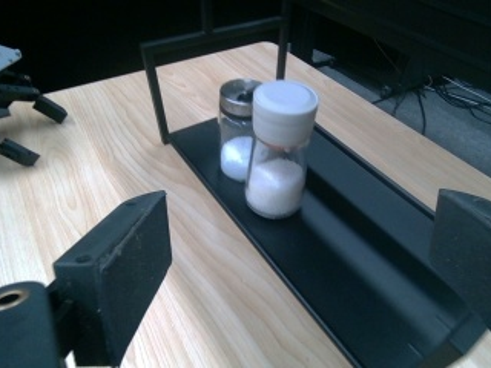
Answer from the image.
Between the lid at <237, 89> and the jar at <284, 101>, the one that comes first in depth is the jar.
The estimated distance from the jar at <284, 101> to the lid at <237, 89> is 9 cm.
The longest visible dimension of the jar at <284, 101> is 14 cm.
